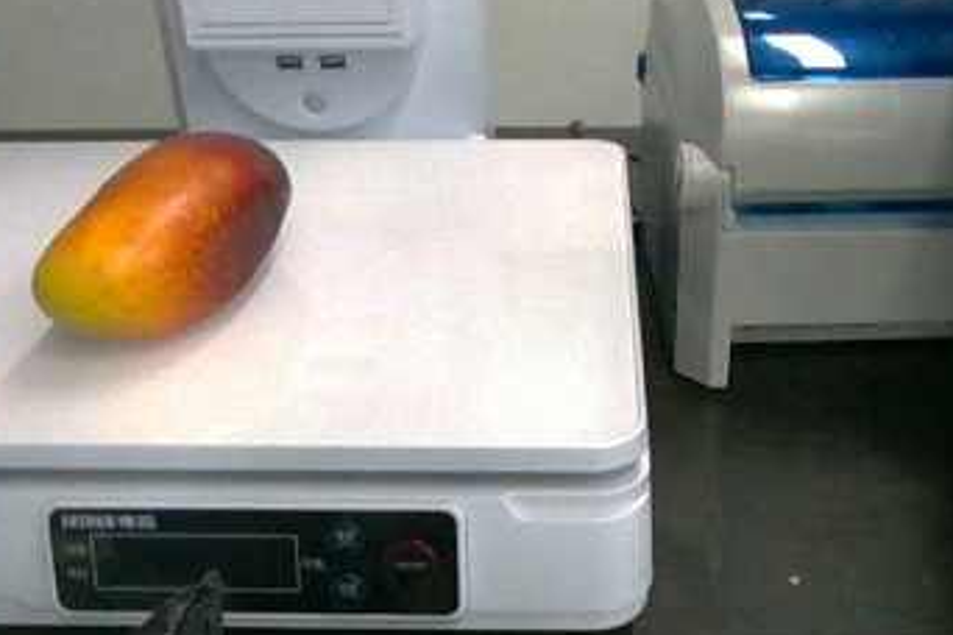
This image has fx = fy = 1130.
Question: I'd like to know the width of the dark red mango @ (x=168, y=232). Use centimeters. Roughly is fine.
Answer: 6 centimeters

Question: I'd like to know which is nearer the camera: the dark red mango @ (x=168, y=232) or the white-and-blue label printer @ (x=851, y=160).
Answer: the dark red mango

